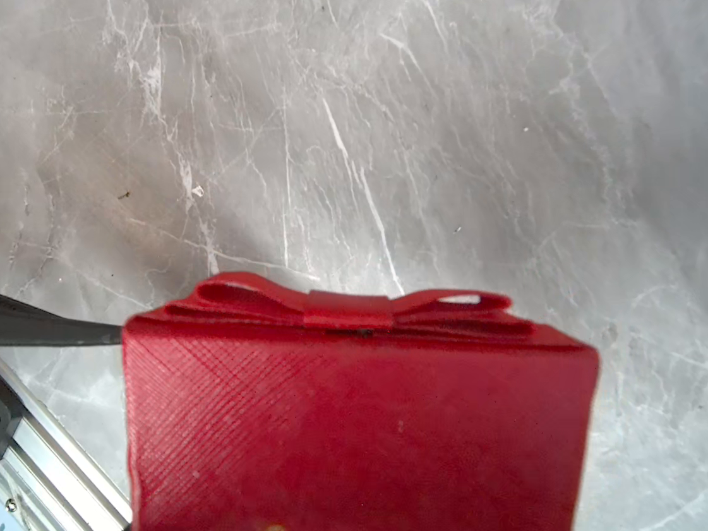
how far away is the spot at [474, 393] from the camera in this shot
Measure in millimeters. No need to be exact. 71 mm
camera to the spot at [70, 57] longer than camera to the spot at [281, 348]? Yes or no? yes
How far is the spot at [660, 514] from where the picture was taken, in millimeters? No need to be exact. 197 mm
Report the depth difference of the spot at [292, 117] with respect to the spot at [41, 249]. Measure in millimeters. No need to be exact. -55 mm
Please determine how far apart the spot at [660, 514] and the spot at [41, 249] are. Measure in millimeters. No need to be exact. 396 mm
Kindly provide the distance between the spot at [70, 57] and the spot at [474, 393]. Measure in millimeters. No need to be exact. 327 mm
